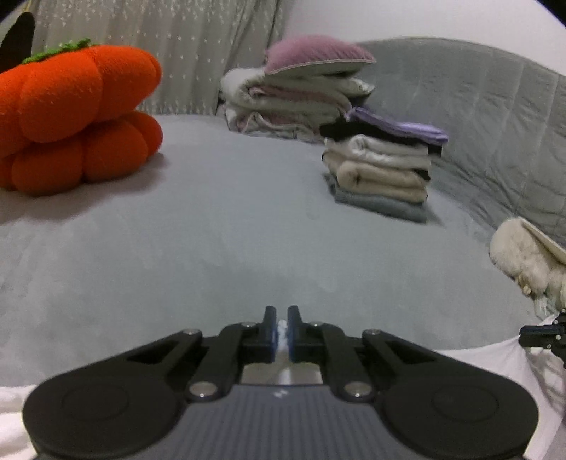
- How far from the camera would you say the spot at pixel (x=198, y=64) is?
- 1.779 m
- Find the real distance, not the image one, between the spot at pixel (x=477, y=138) and the spot at pixel (x=210, y=89).
- 2.095 m
- I'd like the distance from the camera to the spot at pixel (x=164, y=82).
- 1.735 m
- What's the length of the vector from the spot at pixel (x=164, y=82) to the spot at pixel (x=198, y=64)?
- 0.333 m
- In this image, which is closer: the spot at pixel (x=210, y=89) or the spot at pixel (x=217, y=121)?
- the spot at pixel (x=217, y=121)
- Report the depth value at the spot at pixel (x=115, y=224).
- 0.257 m
